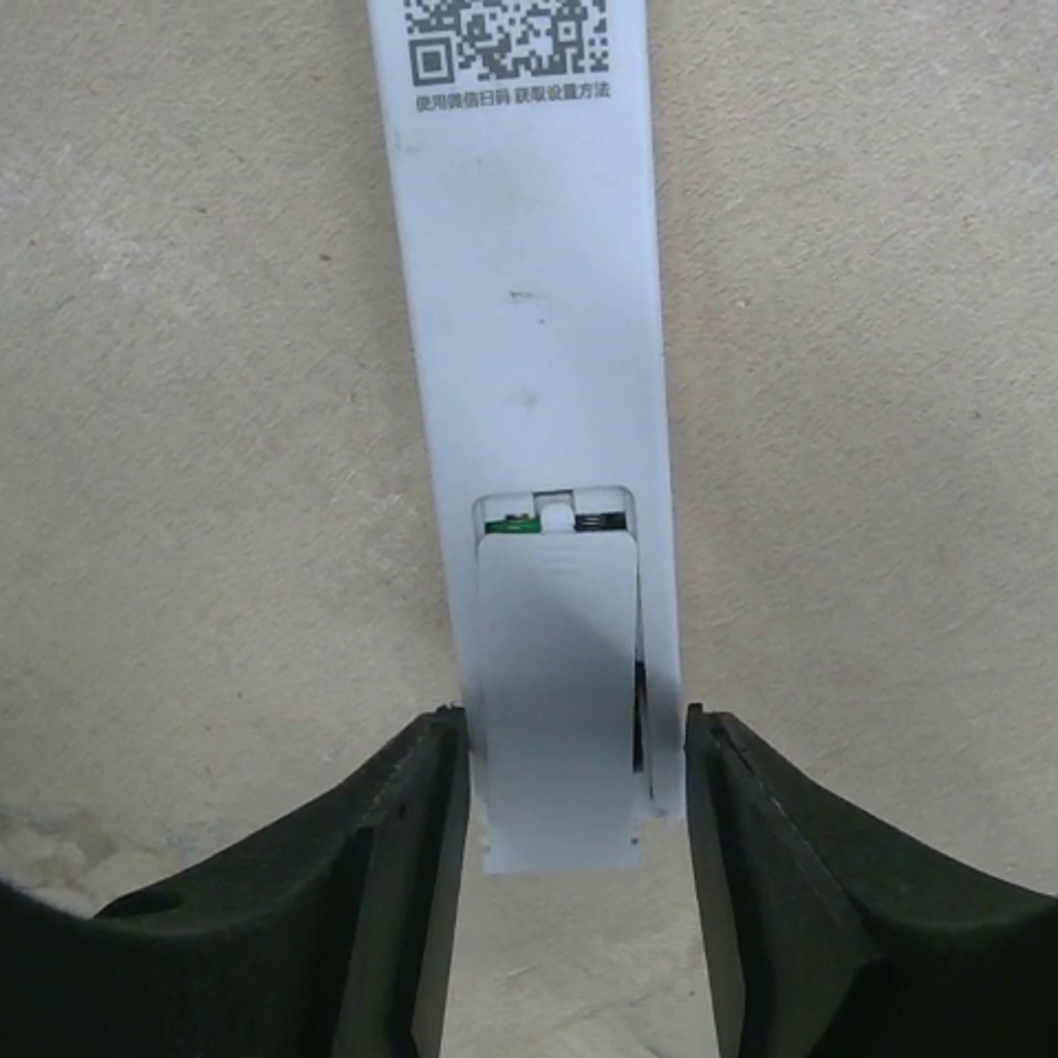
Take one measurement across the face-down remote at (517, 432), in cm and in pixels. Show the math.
True span ≈ 3.4 cm
Opposite edges: (426, 437), (666, 424)
Span in the image = √((666 − 426)² + (437 − 424)²) = 240 px
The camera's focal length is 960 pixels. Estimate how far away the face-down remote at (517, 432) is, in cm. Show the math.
Depth = focal length × true span / span in the image = 960 × 3.4 / 240 = 13.6 cm
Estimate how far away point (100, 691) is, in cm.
17.5
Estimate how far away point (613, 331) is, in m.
0.132
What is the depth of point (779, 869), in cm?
8.0
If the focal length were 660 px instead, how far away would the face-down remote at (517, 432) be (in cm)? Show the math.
Depth = focal length × true span / span in the image = 660 × 3.4 / 240 = 9.3 cm
